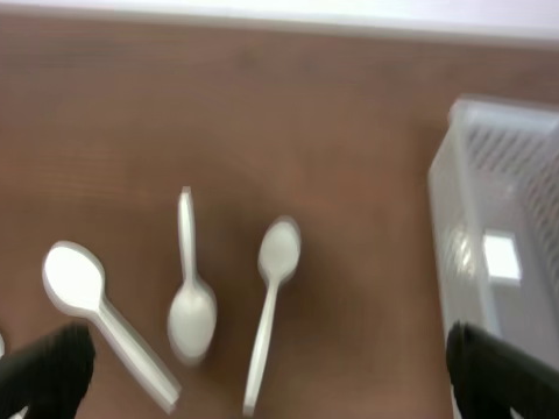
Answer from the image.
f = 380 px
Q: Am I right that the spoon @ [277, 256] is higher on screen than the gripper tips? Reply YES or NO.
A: YES
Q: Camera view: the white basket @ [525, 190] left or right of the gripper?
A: Right
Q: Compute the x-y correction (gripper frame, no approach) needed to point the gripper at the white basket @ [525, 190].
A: 276 mm to the right, 85 mm down
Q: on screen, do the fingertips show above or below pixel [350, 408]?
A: Above
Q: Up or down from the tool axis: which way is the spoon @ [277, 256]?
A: Down
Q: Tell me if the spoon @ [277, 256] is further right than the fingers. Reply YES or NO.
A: YES
